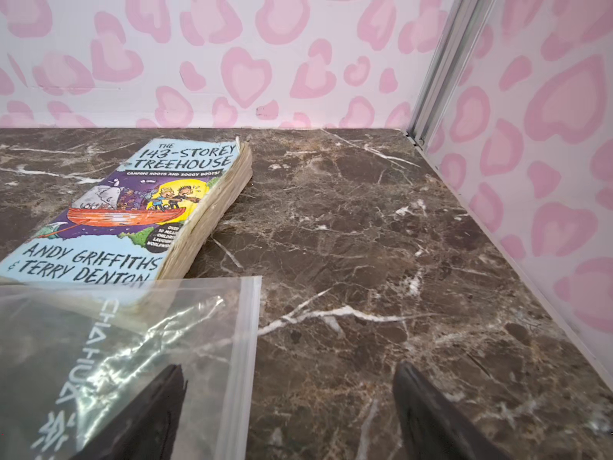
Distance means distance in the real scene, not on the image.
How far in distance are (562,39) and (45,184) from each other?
1.828 feet

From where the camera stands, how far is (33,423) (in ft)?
0.435

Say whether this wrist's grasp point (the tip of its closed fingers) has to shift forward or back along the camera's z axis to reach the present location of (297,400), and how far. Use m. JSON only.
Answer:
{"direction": "forward", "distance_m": 0.065}

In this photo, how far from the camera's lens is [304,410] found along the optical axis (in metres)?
0.156

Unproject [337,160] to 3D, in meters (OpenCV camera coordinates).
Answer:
(0.039, -0.087, 0.349)

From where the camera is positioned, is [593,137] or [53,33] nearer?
[593,137]

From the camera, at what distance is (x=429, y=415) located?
0.080 m

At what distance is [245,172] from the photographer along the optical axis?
0.916 ft

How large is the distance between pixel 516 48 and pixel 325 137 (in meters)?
0.238

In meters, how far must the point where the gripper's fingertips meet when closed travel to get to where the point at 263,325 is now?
0.098

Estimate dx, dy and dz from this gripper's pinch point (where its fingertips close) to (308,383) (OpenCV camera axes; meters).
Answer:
(0.009, 0.042, 0.072)

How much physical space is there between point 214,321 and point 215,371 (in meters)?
0.033

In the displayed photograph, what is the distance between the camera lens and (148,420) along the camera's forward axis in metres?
0.072

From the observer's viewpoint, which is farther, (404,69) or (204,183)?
(404,69)

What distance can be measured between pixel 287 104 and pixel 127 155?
0.797ft

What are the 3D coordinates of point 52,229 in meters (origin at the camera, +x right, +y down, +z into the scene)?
(-0.209, 0.000, 0.195)

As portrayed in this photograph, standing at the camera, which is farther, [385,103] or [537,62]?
[385,103]

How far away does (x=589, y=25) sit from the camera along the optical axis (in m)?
0.262

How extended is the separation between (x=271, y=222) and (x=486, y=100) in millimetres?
332

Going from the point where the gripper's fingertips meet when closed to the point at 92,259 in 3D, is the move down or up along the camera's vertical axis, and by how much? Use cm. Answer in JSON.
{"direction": "up", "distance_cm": 3.1}

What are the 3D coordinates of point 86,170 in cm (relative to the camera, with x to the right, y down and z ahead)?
(-25.8, -6.5, 28.1)

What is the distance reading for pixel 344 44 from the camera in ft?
1.224

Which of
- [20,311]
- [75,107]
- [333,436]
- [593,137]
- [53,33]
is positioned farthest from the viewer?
[75,107]

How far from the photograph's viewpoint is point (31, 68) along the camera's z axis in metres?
0.320

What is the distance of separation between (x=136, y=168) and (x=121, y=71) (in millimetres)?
188

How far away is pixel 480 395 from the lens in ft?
0.578

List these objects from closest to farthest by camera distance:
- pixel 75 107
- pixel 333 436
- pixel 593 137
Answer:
pixel 333 436, pixel 593 137, pixel 75 107
